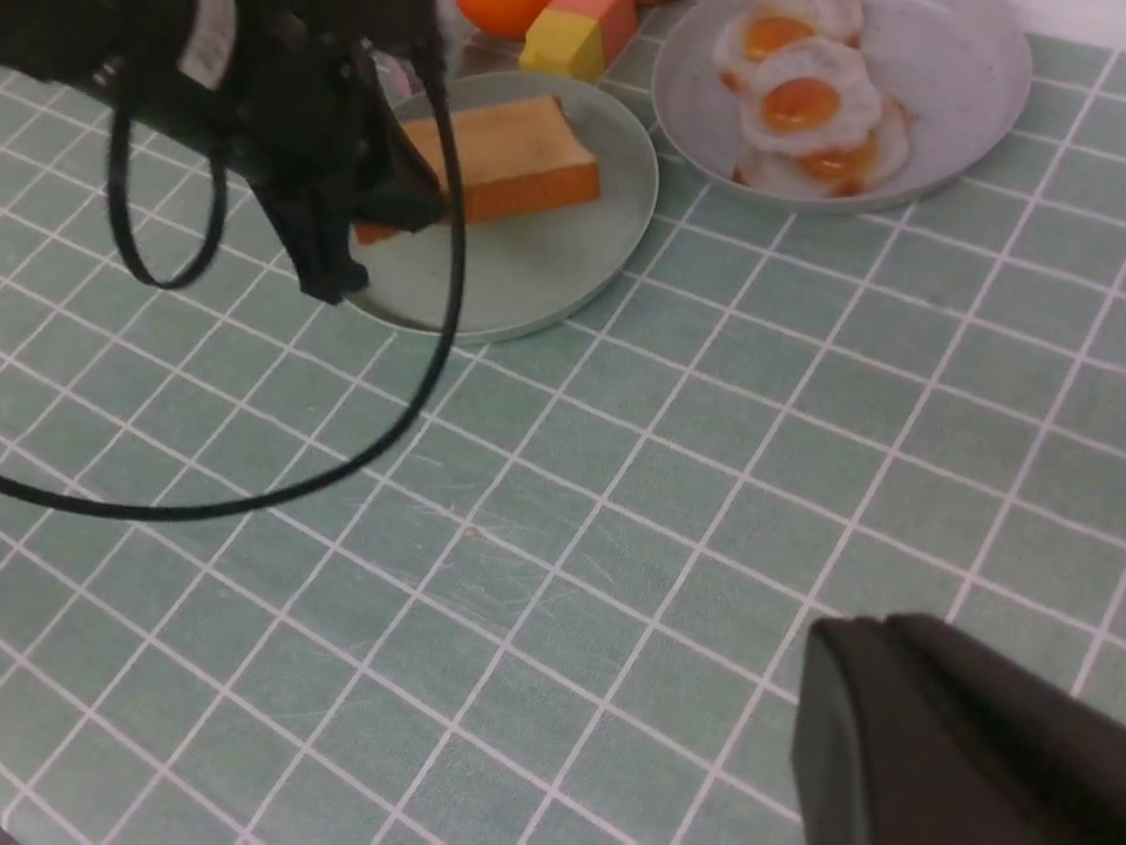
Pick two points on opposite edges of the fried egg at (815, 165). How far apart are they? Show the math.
True span: about 8.2 cm
Endpoints: (759, 188), (908, 129)
Span in the image = sqrt((908 - 759)^2 + (188 - 129)^2) = 160 px
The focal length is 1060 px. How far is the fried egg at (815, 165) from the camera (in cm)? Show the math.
Distance = focal length * true span / span in the image = 1060 * 8.2 / 160 = 54.3 cm
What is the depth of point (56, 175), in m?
0.690
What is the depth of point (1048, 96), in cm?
54.7
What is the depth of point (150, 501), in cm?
53.1
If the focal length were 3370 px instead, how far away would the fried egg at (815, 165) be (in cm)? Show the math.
Distance = focal length * true span / span in the image = 3370 * 8.2 / 160 = 172.7 cm
